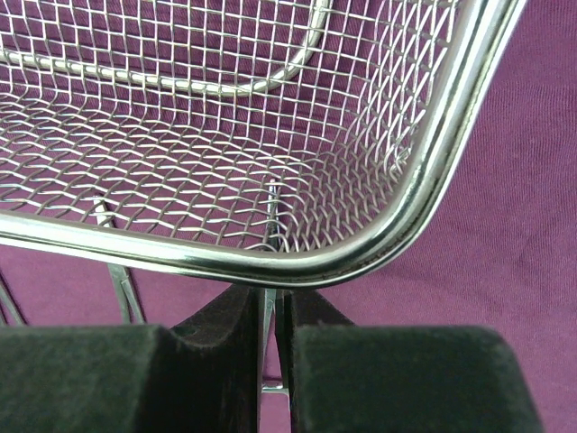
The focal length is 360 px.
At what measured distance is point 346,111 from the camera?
11.0 cm

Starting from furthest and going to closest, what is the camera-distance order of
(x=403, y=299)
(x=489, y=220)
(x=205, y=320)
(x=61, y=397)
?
(x=403, y=299), (x=489, y=220), (x=205, y=320), (x=61, y=397)

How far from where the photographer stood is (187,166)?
3.94 inches

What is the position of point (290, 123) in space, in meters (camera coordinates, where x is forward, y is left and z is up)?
(0.116, 0.000, 0.031)

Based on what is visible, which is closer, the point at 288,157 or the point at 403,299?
the point at 288,157

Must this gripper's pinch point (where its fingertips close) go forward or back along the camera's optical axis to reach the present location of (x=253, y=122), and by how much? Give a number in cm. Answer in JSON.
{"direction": "back", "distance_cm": 3.2}

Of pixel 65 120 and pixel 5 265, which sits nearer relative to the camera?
pixel 65 120

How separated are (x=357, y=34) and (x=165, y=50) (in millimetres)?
59

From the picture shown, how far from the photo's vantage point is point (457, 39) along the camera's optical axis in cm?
4.6

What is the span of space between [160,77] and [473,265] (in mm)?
138

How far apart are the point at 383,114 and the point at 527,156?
0.220 ft

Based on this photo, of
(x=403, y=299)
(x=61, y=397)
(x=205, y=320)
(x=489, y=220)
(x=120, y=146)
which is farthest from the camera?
(x=403, y=299)

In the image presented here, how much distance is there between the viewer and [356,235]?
6.4 centimetres

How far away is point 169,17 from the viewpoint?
0.106m

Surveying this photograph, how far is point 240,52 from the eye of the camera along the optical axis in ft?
0.356

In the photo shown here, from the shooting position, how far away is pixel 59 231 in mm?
67

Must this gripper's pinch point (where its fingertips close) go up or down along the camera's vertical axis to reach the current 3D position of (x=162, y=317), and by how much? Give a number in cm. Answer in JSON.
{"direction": "down", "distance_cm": 3.2}

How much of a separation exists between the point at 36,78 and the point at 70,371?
0.401 ft

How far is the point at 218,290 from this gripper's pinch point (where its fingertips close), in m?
0.035

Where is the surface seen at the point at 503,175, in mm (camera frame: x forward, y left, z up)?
(126, -76, 15)

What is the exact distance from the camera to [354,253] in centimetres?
6.4

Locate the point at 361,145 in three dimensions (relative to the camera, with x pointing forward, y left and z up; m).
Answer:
(0.095, -0.019, 0.019)

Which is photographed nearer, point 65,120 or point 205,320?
point 205,320

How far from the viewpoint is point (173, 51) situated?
10.8 centimetres

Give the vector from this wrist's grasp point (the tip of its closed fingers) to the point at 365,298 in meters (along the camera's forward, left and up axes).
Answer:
(0.011, -0.041, -0.018)
